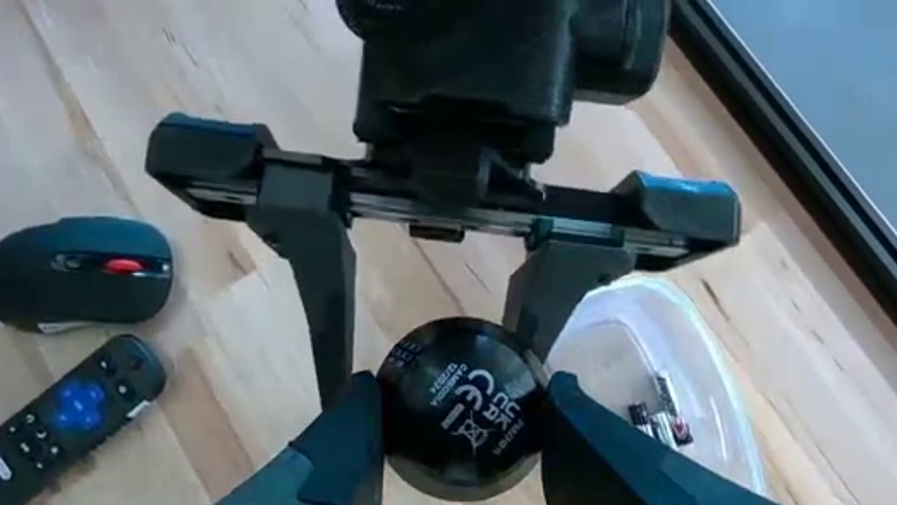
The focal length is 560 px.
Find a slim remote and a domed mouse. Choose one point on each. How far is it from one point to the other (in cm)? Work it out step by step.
Slim remote: pixel (35, 428), depth: about 26.7 cm
Domed mouse: pixel (76, 270), depth: about 27.3 cm
Gap in the image plane: about 7.9 cm
Depth gap = 27.3 - 26.7 = 0.6 cm
Distance = sqrt(gap in the image plane^2 + depth gap^2) = sqrt(7.9^2 + 0.6^2) = 7.9 cm
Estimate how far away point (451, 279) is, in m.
0.310
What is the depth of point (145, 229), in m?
0.289
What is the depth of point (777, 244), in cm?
31.8
